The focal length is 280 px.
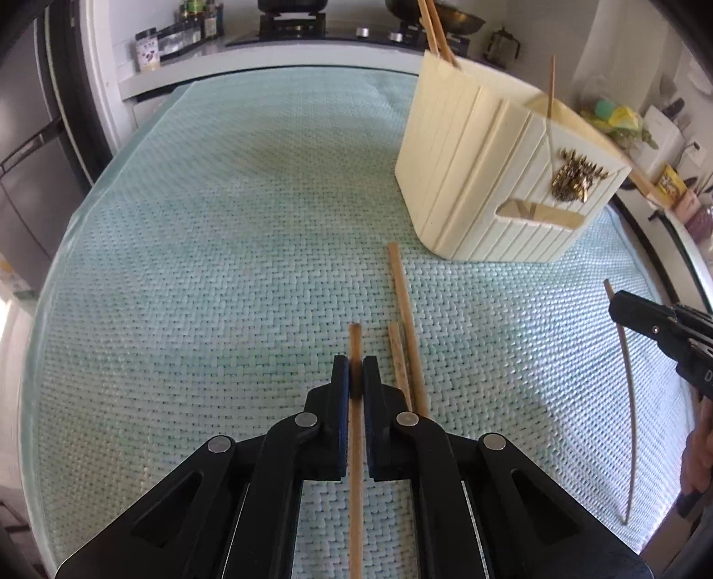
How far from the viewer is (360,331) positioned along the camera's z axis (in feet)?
0.50

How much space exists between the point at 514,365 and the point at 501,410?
0.03 metres

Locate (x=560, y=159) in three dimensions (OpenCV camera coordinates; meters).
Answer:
(0.118, -0.076, 0.119)

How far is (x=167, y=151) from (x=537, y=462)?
1.476 ft

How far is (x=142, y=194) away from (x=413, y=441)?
295 millimetres

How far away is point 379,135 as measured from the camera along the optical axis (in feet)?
0.98

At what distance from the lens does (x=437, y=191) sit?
17.3 cm

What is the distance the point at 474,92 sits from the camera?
115 mm

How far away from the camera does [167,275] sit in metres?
0.17

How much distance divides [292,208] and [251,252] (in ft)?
0.17

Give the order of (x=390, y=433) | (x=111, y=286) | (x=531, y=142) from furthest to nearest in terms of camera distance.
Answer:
(x=111, y=286)
(x=531, y=142)
(x=390, y=433)

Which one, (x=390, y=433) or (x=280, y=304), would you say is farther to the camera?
(x=280, y=304)

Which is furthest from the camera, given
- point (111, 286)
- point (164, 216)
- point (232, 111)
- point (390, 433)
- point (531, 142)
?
point (232, 111)

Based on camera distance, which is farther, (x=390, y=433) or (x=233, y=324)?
(x=233, y=324)

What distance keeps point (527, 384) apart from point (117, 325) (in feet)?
0.93

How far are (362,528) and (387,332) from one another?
0.11m

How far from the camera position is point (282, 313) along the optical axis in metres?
0.16

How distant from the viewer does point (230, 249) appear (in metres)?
0.18

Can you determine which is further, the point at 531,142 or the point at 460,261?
the point at 460,261

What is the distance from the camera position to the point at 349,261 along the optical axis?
19.0 centimetres

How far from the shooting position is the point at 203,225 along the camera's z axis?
0.19m

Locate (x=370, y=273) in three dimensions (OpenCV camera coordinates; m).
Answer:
(0.009, -0.011, 0.187)

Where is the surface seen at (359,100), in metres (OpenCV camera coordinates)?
(0.006, -0.291, 0.362)
